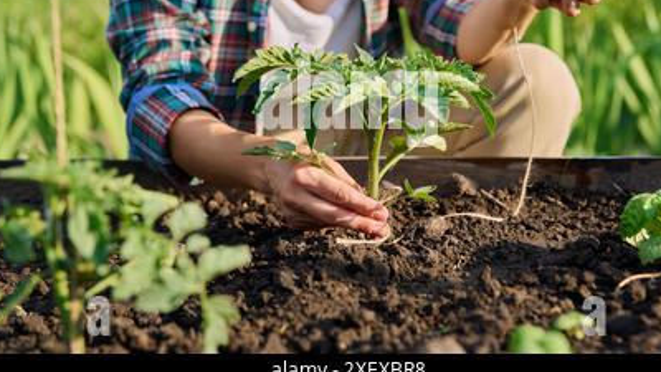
Please, the length of the green plant at [367, 100] (feet)? Answer: 0.9 ft
How far off is the green plant at [367, 100] from whoever took this picture (feet)? Answer: 5.5 ft
How far off is the white tank top at [318, 23] from whoever took this picture (feet)? Answer: 6.9 ft
